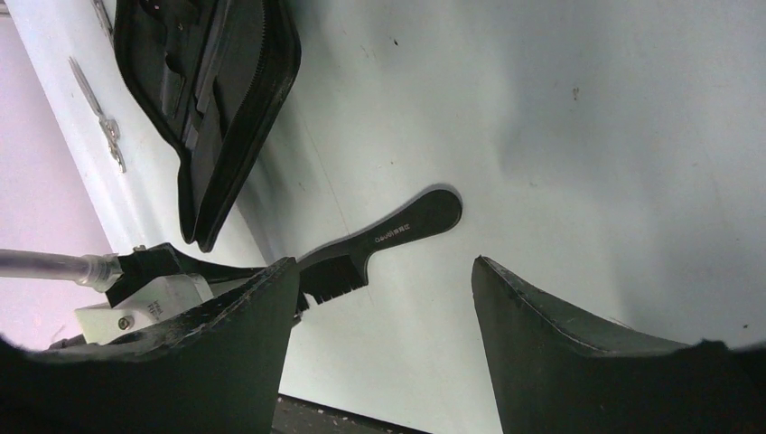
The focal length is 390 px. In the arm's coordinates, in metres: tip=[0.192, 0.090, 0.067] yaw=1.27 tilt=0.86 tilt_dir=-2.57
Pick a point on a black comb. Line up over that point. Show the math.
Black comb: pixel (333, 268)
Where the gripper would land: (463, 221)
Error right in the image ≈ -0.094 m
Error up in the image ≈ -0.058 m
Image right, in the arm's axes = (cos(yaw), sin(yaw)) = (cos(1.27), sin(1.27)) = (0.296, 0.955)
Image up, in the arm's axes = (-sin(yaw), cos(yaw)) = (-0.955, 0.296)
Move = error right · image right + error up · image up = -0.094 · (0.296, 0.955) + (-0.058) · (-0.955, 0.296) = (0.028, -0.107) m
Goal = tip + move = (0.192, 0.090) + (0.028, -0.107) = (0.220, -0.017) m
Distance to move = √(0.028² + (-0.107)²) = 0.111 m
Already lined up (within 0.02 m)? 0.111 ≥ 0.02, so no
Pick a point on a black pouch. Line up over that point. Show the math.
Black pouch: pixel (209, 51)
Where the gripper would land: (463, 221)
Error right in the image ≈ -0.211 m
Error up in the image ≈ 0.080 m
Image right, in the arm's axes = (cos(yaw), sin(yaw)) = (cos(1.27), sin(1.27)) = (0.296, 0.955)
Image up, in the arm's axes = (-sin(yaw), cos(yaw)) = (-0.955, 0.296)
Move = error right · image right + error up · image up = -0.211 · (0.296, 0.955) + 0.080 · (-0.955, 0.296) = (-0.139, -0.178) m
Goal = tip + move = (0.192, 0.090) + (-0.139, -0.178) = (0.053, -0.088) m
Distance to move = √((-0.139)² + (-0.178)²) = 0.226 m
Already lined up (within 0.02 m)? 0.226 ≥ 0.02, so no
